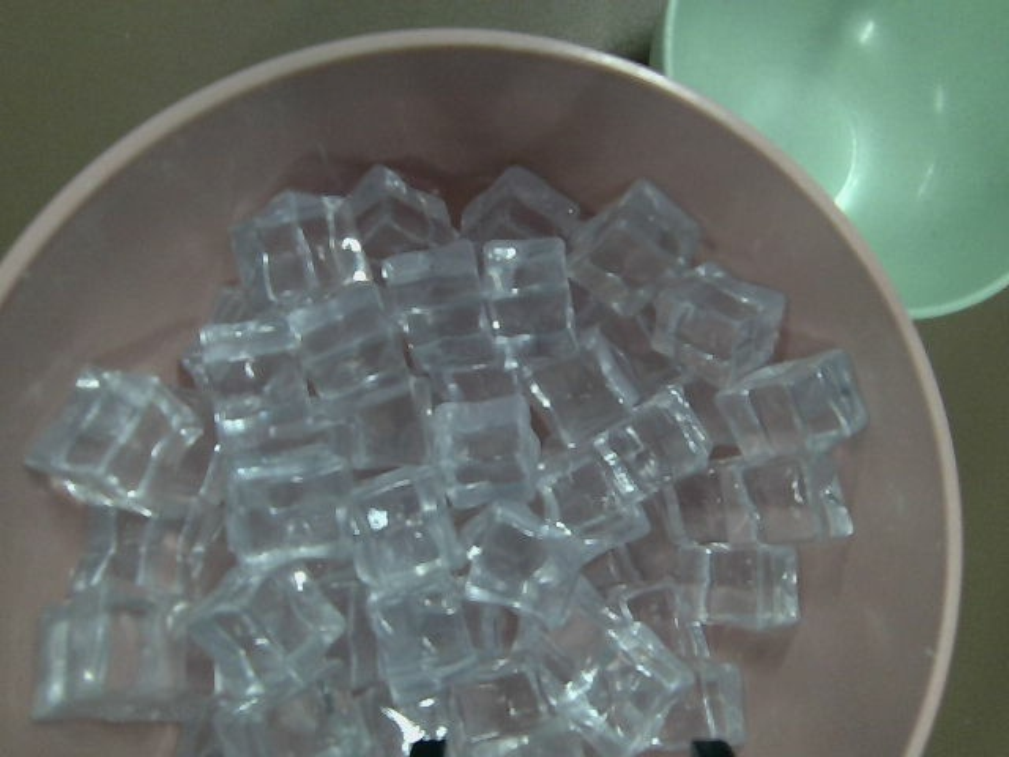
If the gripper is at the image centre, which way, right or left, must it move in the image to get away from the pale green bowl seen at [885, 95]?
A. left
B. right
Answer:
A.
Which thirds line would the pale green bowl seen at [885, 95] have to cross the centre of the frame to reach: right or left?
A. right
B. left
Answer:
B.
